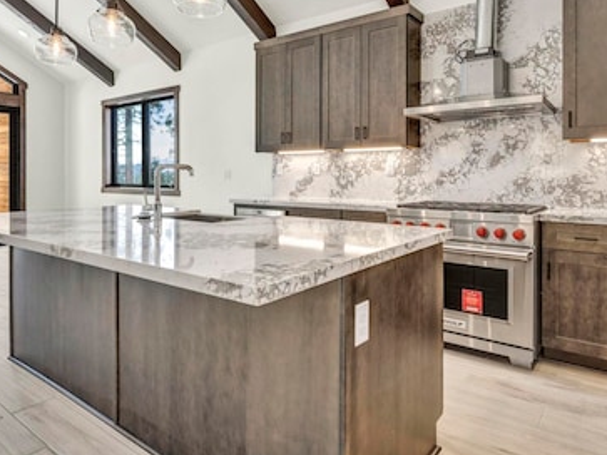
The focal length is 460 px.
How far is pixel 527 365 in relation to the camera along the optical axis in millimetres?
2796

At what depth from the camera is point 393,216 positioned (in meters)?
3.26

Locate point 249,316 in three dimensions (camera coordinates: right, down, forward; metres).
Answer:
(-0.17, 0.28, 1.50)

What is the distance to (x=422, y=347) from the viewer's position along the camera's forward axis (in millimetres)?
1801

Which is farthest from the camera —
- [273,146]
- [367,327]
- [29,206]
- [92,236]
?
[29,206]

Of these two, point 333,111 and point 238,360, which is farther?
point 333,111

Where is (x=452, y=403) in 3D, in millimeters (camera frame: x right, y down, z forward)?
(738, 863, 2396)

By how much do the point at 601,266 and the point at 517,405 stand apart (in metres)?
0.93

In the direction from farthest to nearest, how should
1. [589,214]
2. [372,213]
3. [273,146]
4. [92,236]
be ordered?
[273,146] → [372,213] → [589,214] → [92,236]

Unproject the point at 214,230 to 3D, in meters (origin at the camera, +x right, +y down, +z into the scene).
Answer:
(-0.38, 0.00, 1.97)

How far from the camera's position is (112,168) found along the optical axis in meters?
6.96

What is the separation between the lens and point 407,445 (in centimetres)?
172

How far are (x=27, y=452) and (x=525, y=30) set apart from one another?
151 inches

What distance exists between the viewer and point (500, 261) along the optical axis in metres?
2.82

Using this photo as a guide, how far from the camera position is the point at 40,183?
7.25 meters

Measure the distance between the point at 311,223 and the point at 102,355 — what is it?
1114 mm

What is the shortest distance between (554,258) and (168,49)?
4.83 meters

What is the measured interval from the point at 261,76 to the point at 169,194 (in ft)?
7.62

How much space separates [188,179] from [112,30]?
3187 mm

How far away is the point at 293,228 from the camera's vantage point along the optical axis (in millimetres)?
2020

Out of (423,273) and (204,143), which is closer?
(423,273)

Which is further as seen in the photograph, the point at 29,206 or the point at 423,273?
the point at 29,206

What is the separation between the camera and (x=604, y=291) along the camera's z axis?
2633 mm
